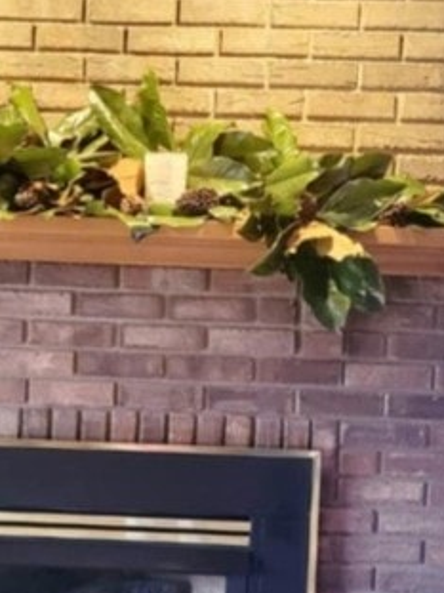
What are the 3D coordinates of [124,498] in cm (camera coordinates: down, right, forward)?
(44, -21, 219)

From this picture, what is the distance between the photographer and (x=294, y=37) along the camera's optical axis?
2271 mm

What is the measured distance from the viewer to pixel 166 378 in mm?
2230

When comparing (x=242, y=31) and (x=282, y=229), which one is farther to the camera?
(x=242, y=31)

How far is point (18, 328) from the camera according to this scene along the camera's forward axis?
221cm

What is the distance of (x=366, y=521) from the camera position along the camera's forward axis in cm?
227

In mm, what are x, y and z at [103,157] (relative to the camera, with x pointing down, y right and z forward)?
(-278, -238, 2034)

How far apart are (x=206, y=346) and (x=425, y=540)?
2.12 feet

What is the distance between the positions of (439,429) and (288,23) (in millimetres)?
948

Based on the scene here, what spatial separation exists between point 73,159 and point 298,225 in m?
0.46

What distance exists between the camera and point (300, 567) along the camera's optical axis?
2.22m

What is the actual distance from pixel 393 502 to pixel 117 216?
0.90 meters

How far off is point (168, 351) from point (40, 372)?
0.94 feet

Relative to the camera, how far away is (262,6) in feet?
7.42

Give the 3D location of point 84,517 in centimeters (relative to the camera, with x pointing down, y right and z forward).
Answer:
(48, -30, 219)

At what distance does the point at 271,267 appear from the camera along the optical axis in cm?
192

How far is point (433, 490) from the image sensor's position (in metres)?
2.28

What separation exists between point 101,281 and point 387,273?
0.61 metres

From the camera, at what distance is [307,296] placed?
76.9 inches
